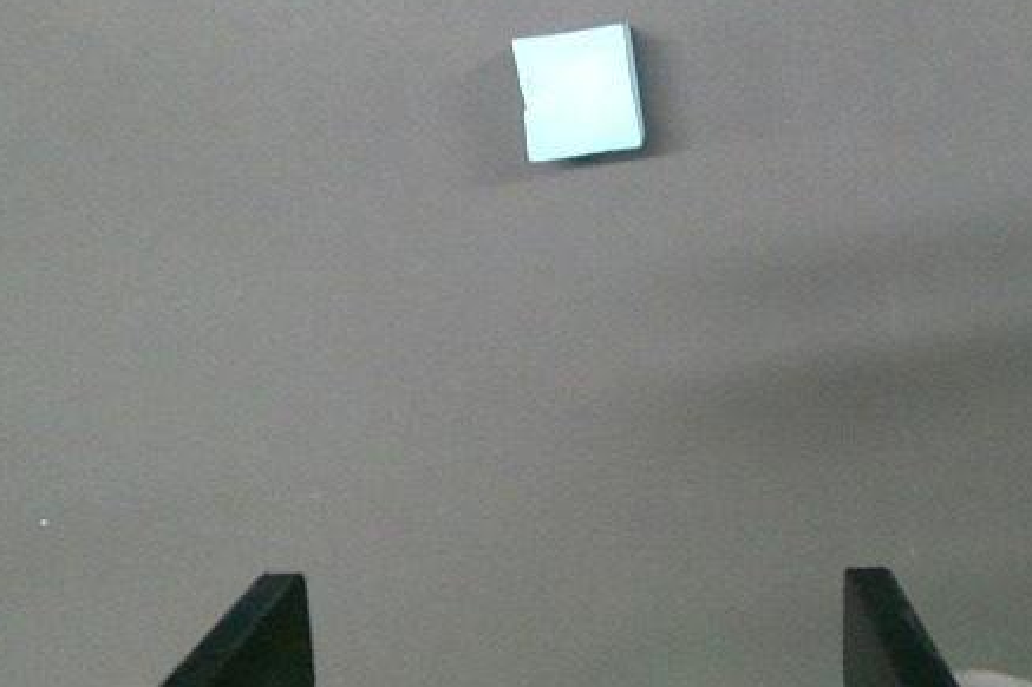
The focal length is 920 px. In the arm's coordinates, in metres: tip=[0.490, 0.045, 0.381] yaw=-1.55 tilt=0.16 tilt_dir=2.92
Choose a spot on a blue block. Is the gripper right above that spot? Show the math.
Blue block: at (579, 90)
Spot straight below the gripper: (644, 233)
Error right in the picture ≈ -0.029 m
Error up in the picture ≈ 0.085 m
Picture right, in the arm's axes = (cos(yaw), sin(yaw)) = (cos(-1.55), sin(-1.55)) = (0.021, -1.000)
Picture up, in the arm's axes = (-sin(yaw), cos(yaw)) = (1.000, 0.021)
Move = error right × picture right + error up × picture up = -0.029 × (0.021, -1.000) + 0.085 × (1.000, 0.021) = (0.084, 0.031) m
Target = tip + move = (0.490, 0.045) + (0.084, 0.031) = (0.574, 0.076) m
Distance to move = √(0.084² + 0.031²) = 0.090 m
Lined up (within 0.02 m)? 0.090 ≥ 0.02, so no
